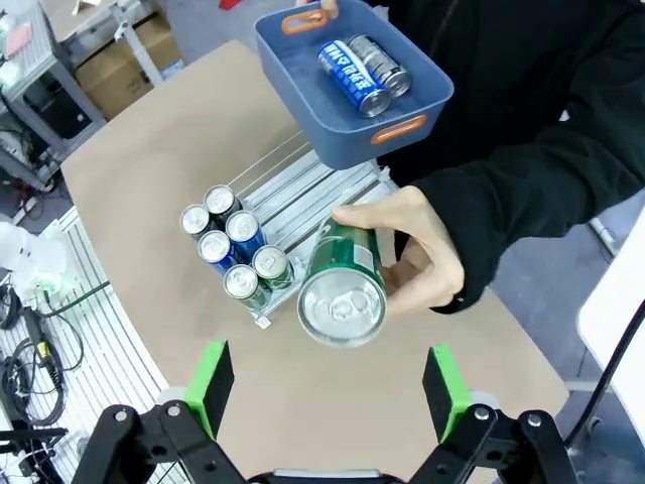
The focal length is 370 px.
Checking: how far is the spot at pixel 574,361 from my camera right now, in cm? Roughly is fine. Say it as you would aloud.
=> one hundred forty-four centimetres
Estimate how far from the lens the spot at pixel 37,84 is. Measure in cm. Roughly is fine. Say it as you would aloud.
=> one hundred fifty-five centimetres
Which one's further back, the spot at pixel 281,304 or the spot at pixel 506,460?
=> the spot at pixel 281,304
